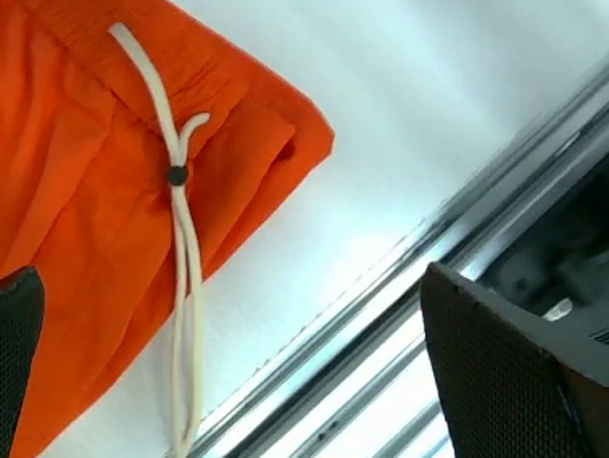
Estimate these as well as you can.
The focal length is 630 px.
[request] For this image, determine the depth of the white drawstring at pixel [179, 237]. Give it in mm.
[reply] 293 millimeters
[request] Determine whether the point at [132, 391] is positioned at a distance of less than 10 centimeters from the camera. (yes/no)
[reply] No
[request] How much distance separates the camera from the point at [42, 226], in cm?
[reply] 27.7 centimeters
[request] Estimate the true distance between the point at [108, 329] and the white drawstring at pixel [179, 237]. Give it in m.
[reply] 0.054 meters
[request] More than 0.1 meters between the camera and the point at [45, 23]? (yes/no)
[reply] Yes
